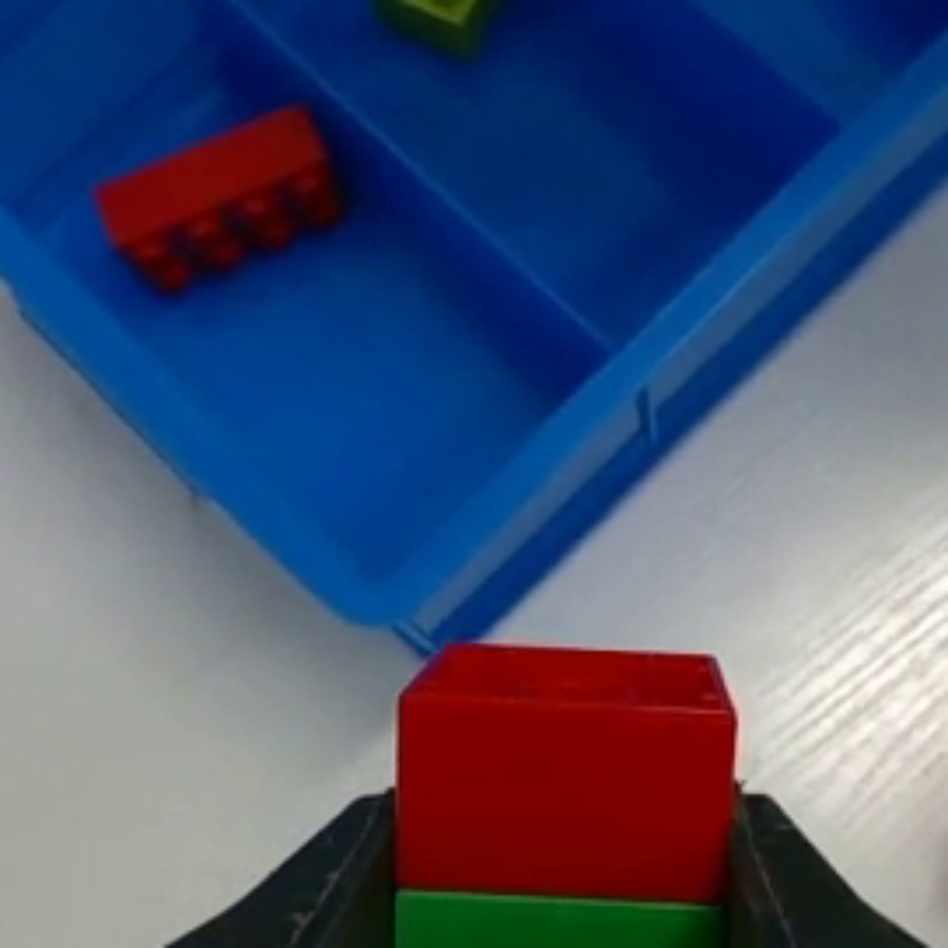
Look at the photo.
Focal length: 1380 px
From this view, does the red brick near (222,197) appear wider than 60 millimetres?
no
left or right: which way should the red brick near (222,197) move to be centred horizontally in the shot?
right
